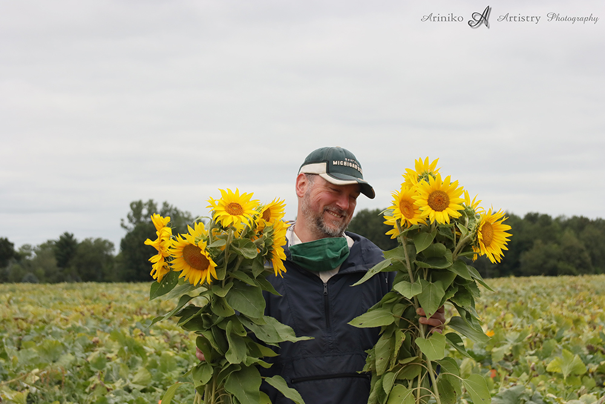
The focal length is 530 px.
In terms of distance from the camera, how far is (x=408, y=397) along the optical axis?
2.54m

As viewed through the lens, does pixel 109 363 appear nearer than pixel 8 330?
Yes

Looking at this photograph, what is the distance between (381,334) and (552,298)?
23.4ft

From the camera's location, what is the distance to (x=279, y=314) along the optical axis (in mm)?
3117

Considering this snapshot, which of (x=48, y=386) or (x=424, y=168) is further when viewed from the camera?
(x=48, y=386)

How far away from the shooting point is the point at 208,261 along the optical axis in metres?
2.46

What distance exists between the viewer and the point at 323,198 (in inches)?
133

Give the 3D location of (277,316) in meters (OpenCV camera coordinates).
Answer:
(-0.15, 0.68, 3.12)

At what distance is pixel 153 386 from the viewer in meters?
4.67

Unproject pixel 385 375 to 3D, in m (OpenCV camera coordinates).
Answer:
(0.42, 0.87, 2.65)

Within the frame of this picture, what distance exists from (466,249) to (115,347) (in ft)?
12.6

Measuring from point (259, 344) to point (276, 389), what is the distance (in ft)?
1.20

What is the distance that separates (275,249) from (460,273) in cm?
90

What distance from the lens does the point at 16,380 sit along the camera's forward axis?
428 cm

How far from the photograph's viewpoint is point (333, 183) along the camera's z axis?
329 centimetres

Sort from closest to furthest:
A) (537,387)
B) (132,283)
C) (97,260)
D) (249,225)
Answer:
(249,225)
(537,387)
(132,283)
(97,260)

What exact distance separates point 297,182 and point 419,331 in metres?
1.46

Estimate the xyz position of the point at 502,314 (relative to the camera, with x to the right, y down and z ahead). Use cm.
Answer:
(256, 144, 678)

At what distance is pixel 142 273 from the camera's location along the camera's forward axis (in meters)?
53.6

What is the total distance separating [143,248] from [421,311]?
54954 mm

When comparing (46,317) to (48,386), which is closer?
(48,386)

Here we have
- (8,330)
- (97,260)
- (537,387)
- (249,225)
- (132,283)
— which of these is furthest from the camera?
(97,260)

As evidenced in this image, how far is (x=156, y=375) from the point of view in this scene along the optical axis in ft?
15.3
